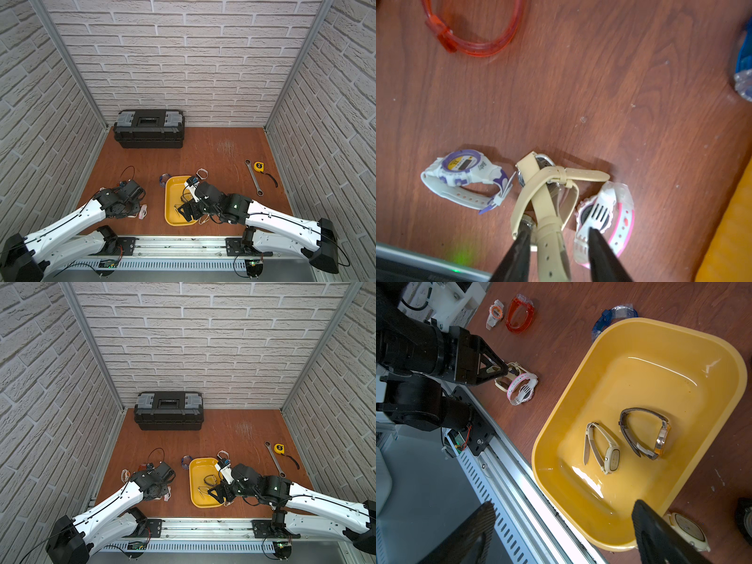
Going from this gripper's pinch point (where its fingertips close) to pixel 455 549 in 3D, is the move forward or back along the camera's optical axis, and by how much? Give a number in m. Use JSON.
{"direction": "back", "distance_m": 0.031}

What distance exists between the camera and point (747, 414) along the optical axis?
0.621ft

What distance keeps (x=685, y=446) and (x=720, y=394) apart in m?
0.066

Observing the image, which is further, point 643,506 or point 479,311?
point 479,311

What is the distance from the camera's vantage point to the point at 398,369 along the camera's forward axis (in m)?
0.193

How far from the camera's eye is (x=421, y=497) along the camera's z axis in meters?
0.399

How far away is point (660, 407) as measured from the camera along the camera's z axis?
0.726 ft

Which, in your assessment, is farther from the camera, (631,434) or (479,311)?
(479,311)

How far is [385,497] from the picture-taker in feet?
1.460

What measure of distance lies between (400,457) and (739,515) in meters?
0.728

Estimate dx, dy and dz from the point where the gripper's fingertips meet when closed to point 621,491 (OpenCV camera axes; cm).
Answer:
(8.0, 4.0, 12.7)

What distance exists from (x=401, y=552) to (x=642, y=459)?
58.8cm

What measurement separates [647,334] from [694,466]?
0.153 meters

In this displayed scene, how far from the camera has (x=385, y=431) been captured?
52.1 centimetres

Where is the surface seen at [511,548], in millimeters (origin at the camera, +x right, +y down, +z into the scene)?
(-93, 206, 281)

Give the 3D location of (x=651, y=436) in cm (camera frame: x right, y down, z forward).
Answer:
(12.1, 1.7, 21.9)

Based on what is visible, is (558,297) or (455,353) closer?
(455,353)

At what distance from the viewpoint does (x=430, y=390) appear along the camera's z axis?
272 mm

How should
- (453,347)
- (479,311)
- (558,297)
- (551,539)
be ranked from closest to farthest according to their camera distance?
(453,347) → (551,539) → (558,297) → (479,311)

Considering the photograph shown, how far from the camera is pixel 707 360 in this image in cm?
17.7

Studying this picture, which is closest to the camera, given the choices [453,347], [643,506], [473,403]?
[643,506]

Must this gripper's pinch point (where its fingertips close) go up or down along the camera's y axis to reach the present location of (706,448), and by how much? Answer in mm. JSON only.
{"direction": "up", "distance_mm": 27}

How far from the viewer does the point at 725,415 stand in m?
0.147

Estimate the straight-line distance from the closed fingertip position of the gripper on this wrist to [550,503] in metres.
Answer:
0.197

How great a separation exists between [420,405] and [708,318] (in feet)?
1.494

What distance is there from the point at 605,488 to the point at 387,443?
0.682m

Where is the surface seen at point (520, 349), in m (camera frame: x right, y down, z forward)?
(-0.100, -0.156, 0.358)
